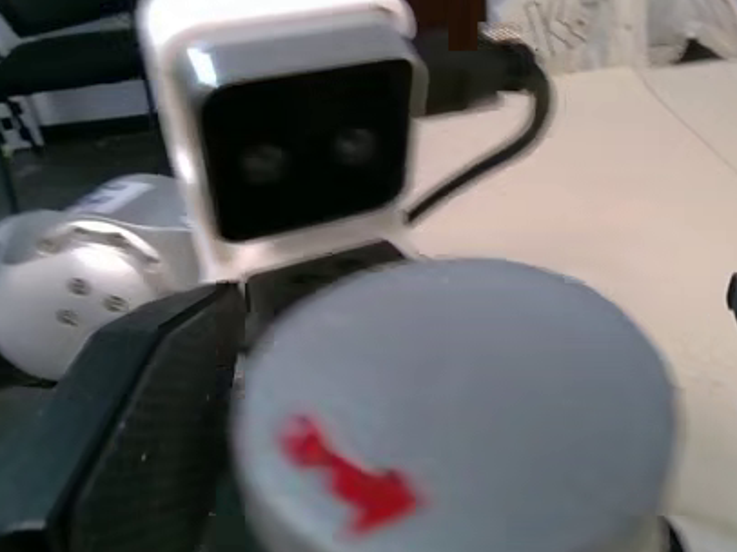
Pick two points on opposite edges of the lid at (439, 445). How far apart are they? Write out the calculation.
Real size ~ 4.5 cm
Edge pixels: (233, 445), (672, 445)
Size in the image = 672 - 233 = 439 px
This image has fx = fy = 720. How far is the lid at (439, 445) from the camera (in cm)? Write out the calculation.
Distance from the camera = focal length * real size / size in the image = 720 * 4.5 / 439 = 7.4 cm
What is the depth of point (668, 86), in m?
0.684
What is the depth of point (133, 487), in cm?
6.4
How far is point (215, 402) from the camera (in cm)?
8.1
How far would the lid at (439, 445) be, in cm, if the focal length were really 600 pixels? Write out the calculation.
Distance from the camera = focal length * real size / size in the image = 600 * 4.5 / 439 = 6.2 cm
